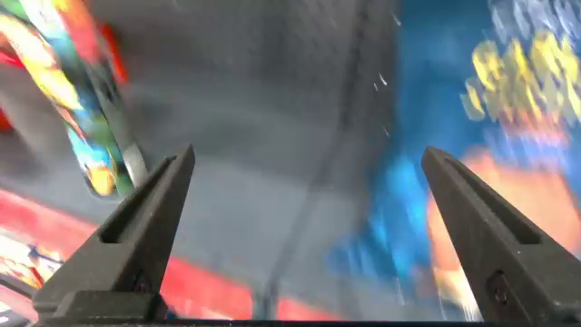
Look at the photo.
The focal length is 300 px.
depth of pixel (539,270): 6.8 centimeters
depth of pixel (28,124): 40.8 centimeters
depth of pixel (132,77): 53.1 centimeters
